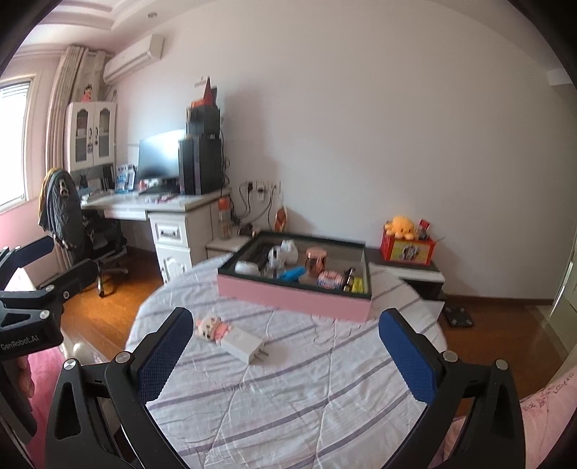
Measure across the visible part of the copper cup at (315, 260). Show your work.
True span ≈ 6.5 cm
Opposite edges: (313, 277), (317, 248)
Span in pixels = √((317 − 313)² + (277 − 248)²) = 29 px
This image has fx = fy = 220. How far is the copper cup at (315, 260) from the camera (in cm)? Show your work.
Distance = focal length × true span / span in pixels = 220 × 6.5 / 29 = 49.3 cm
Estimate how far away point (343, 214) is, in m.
1.451
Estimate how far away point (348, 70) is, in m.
1.072
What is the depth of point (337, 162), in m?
1.335
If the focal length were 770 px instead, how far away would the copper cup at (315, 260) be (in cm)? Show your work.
Distance = focal length × true span / span in pixels = 770 × 6.5 / 29 = 172.6 cm
